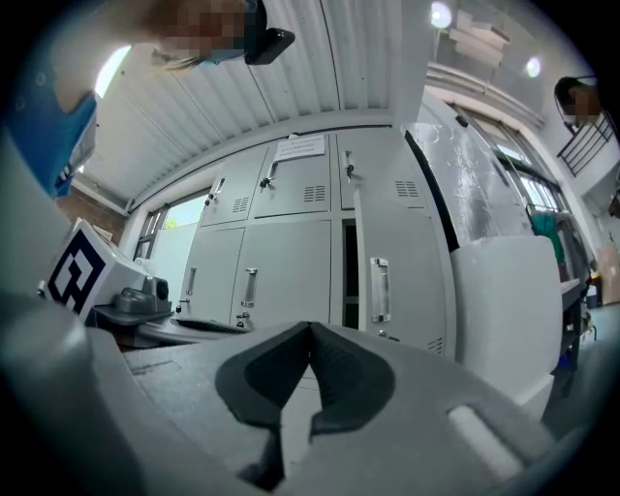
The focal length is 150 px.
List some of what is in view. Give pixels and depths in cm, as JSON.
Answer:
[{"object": "open locker door", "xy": [397, 263], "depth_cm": 25.8}, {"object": "paper sheet", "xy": [302, 148], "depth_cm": 55.3}, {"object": "grey locker bank", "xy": [224, 282], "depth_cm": 42.8}]

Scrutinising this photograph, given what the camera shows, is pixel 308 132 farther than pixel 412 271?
Yes

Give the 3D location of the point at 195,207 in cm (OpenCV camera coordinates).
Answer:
(-186.2, -63.6, 194.1)

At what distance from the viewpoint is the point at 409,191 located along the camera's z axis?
390 millimetres

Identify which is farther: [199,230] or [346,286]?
[199,230]

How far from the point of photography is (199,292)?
0.440 metres

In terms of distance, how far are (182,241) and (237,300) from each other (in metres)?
2.200

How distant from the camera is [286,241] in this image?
1.387 feet

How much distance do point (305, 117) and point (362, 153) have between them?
1.369 m

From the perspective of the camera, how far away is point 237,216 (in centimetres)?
50.8

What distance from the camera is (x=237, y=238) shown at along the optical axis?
1.547 feet

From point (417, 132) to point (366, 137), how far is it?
28.3 centimetres

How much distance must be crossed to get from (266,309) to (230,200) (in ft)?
1.539

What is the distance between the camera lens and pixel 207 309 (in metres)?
0.410

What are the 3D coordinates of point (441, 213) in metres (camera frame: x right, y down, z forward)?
(0.418, -0.109, 0.375)

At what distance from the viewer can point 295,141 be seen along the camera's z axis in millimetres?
585

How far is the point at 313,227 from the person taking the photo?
1.374 feet

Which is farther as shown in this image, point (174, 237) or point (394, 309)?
point (174, 237)
